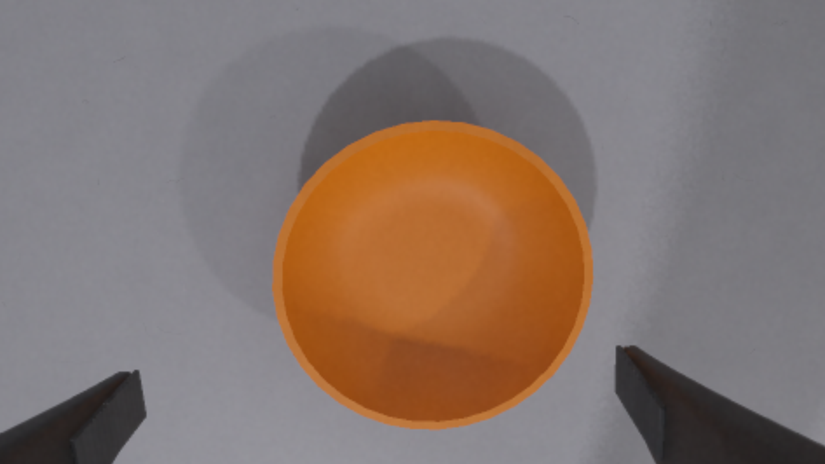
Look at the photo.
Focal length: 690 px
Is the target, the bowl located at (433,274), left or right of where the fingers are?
right
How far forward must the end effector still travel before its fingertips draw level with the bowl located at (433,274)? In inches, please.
4.2 inches
